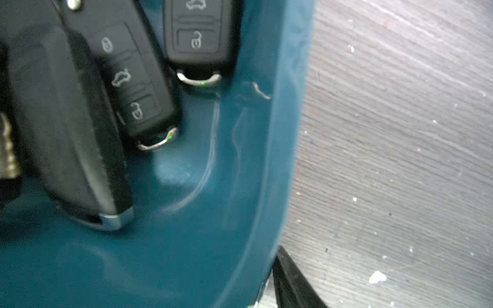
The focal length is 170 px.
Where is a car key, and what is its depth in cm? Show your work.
Location: (201, 23)
Endpoints: (164, 43), (238, 43)
Span in pixels = 238 - 164 = 74 px
Physical span ~ 3.0 cm
Distance from the camera = focal length * physical span / span in pixels = 170 * 3.0 / 74 = 6.9 cm
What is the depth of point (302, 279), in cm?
6.8
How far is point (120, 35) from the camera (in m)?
0.069
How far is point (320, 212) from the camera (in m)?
0.099
